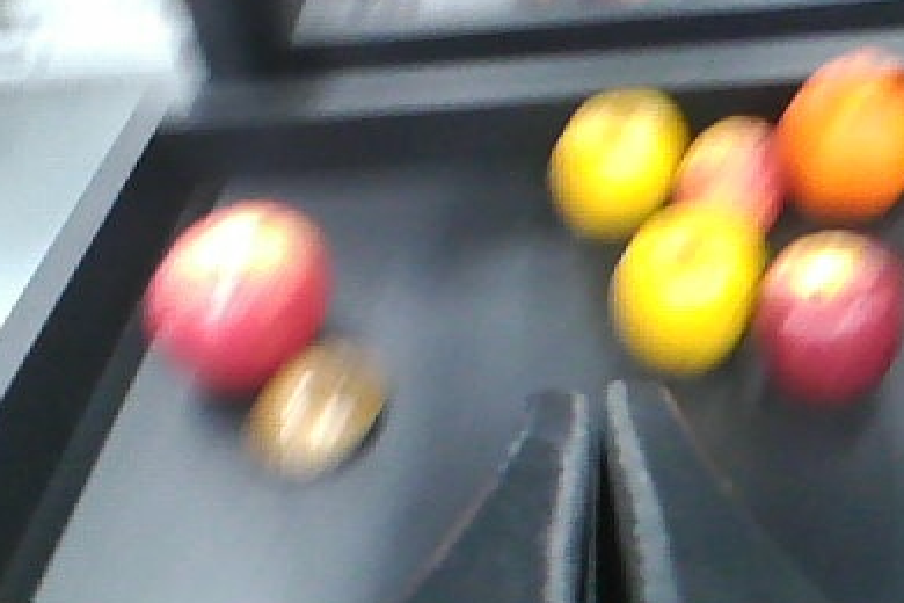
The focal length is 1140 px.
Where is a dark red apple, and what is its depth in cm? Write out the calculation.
Position in the image: (830, 314)
Endpoints: (759, 304), (903, 330)
Span in the image = √((903 - 759)² + (330 - 304)²) = 146 px
Real span ≈ 7.5 cm
Depth = focal length × real span / span in the image = 1140 × 7.5 / 146 = 58.6 cm
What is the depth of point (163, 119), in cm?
79.1
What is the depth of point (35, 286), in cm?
64.3
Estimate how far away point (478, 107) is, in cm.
78.8
